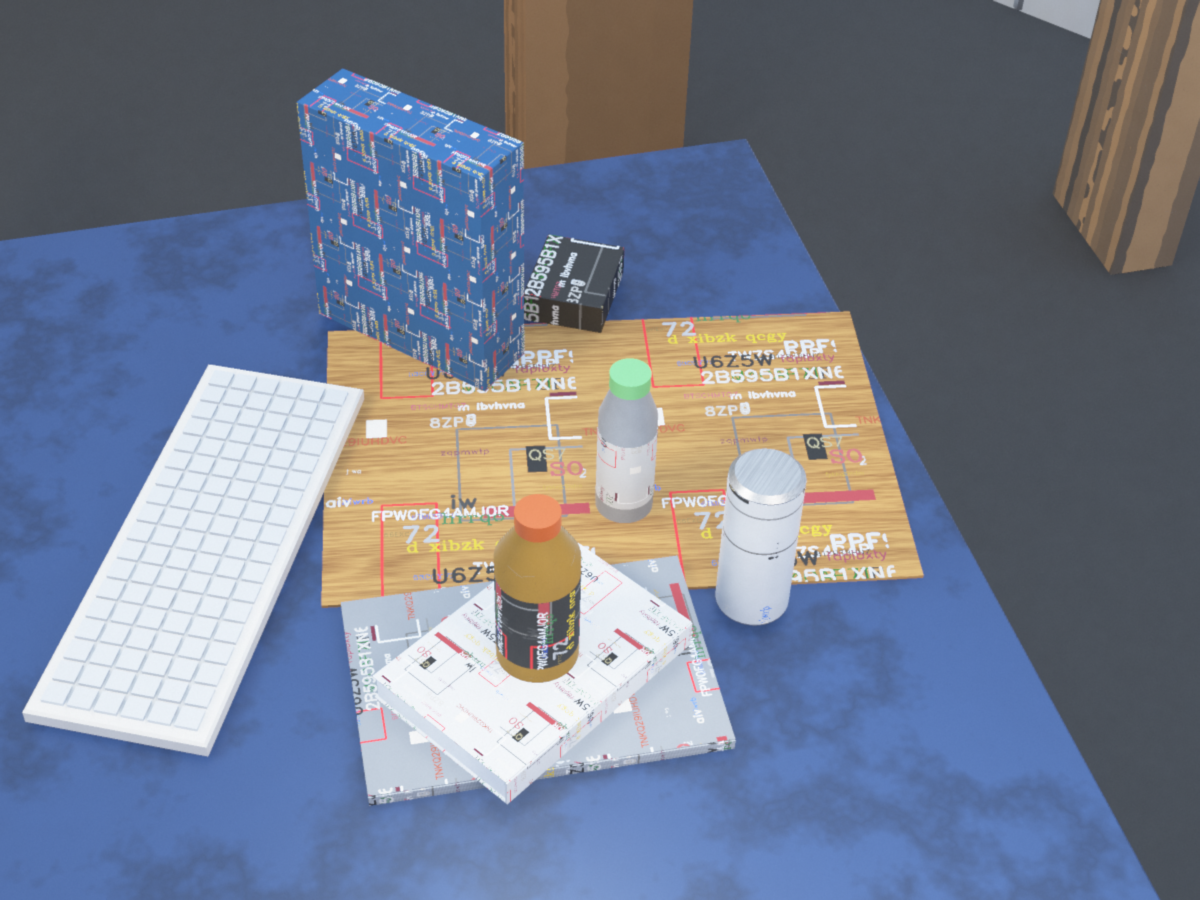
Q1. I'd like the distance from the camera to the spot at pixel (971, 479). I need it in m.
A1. 2.73 meters.

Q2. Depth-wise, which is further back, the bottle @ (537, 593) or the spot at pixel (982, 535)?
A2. The spot at pixel (982, 535).

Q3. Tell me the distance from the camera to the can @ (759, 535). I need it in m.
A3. 1.26 meters.

